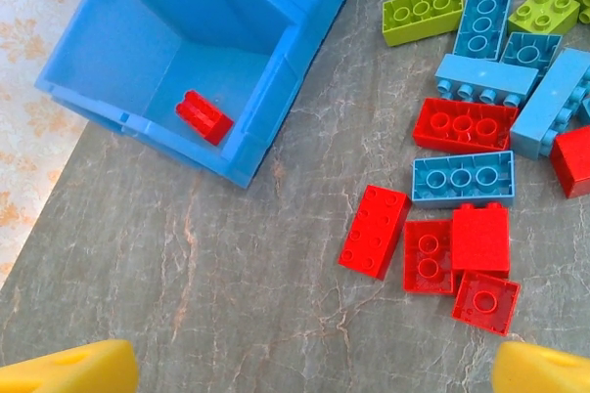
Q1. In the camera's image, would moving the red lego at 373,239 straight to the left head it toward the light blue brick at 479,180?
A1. no

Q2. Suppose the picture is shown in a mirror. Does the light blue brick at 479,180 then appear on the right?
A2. no

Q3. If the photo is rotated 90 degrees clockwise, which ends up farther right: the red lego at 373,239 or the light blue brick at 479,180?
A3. the light blue brick

